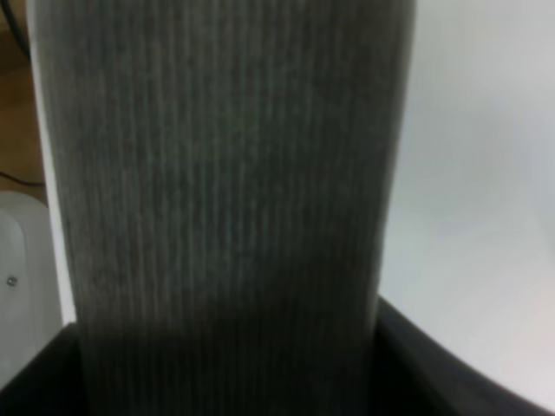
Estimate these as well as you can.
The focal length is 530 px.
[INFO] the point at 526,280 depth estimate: 313 millimeters
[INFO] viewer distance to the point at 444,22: 347 millimeters
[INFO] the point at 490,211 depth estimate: 322 millimeters
